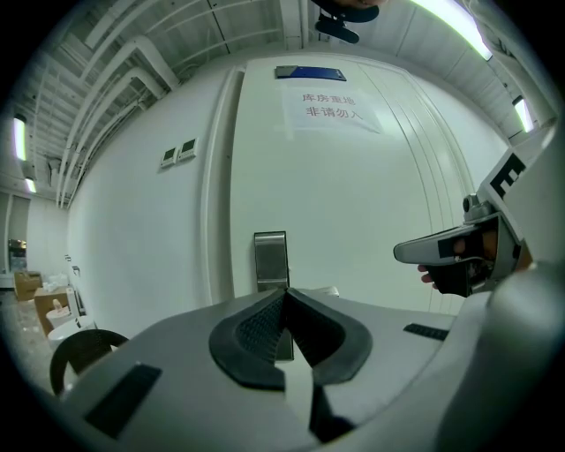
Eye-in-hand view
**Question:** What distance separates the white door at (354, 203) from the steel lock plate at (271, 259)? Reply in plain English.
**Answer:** 23.2 cm or so.

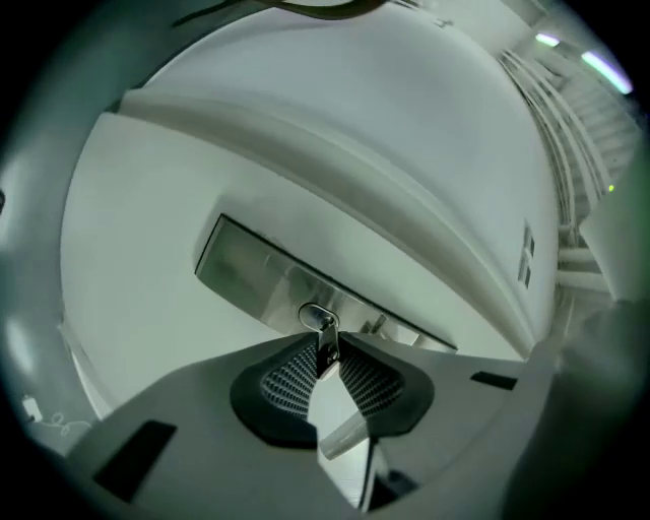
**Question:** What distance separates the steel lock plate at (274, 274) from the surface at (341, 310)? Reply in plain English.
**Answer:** 6.8 cm or so.

